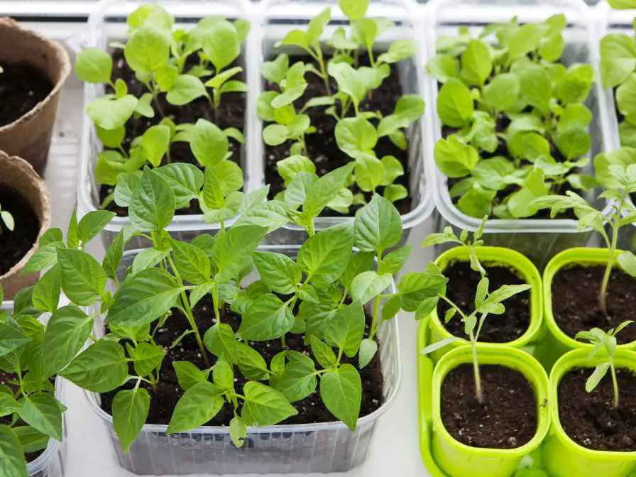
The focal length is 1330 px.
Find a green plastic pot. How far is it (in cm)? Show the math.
Position in the image: (500, 260)
Endpoints: (430, 334), (538, 270)
Apparent size = sqrt((538 - 430)^2 + (334 - 270)^2) = 126 px
Actual size ≈ 6.7 cm
Depth = focal length * actual size / apparent size = 1330 * 6.7 / 126 = 70.7 cm
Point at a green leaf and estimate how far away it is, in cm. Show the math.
Position in the image: (143, 298)
Endpoints: (106, 321), (172, 279)
Apparent size = sqrt((172 - 106)^2 + (321 - 279)^2) = 78 px
Actual size ≈ 3.4 cm
Depth = focal length * actual size / apparent size = 1330 * 3.4 / 78 = 58.0 cm
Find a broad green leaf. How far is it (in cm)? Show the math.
Position in the image: (130, 414)
Endpoints: (122, 451), (135, 387)
Apparent size = sqrt((135 - 122)^2 + (451 - 387)^2) = 65 px
Actual size ≈ 2.9 cm
Depth = focal length * actual size / apparent size = 1330 * 2.9 / 65 = 59.3 cm
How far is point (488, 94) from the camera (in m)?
0.75
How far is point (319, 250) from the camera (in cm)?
59.6
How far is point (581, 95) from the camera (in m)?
0.76
